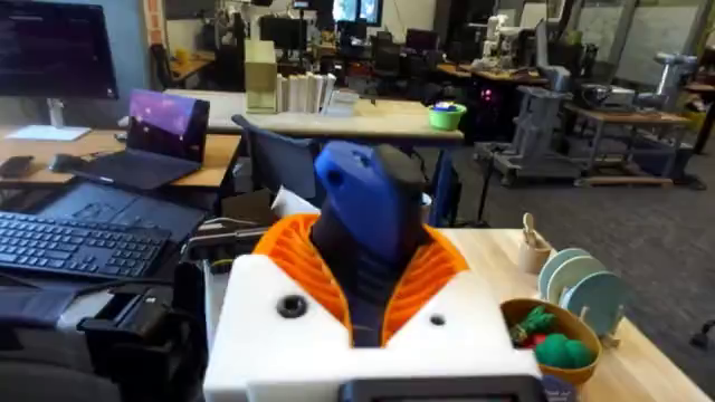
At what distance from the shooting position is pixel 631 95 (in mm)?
3736

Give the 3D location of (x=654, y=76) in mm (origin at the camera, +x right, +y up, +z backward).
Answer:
(3354, 1365, -4692)

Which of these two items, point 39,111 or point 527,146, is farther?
point 527,146

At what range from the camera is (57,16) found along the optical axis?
4.936ft

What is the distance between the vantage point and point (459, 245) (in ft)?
3.111

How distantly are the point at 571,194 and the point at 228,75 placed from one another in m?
3.698

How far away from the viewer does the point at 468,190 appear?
345.9cm

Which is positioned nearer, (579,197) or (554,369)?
(554,369)

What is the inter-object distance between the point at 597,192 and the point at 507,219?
4.248ft

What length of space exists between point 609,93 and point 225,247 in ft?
13.874

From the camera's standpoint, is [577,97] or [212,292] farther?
[577,97]

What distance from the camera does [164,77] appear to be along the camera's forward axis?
3019mm

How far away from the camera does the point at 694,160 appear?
492.5 centimetres

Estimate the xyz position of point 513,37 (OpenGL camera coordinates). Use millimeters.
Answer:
(1769, 1850, -4791)

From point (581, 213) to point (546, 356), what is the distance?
3226 millimetres

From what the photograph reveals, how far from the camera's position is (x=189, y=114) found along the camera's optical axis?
1492 mm

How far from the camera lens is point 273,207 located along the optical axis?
119.3cm
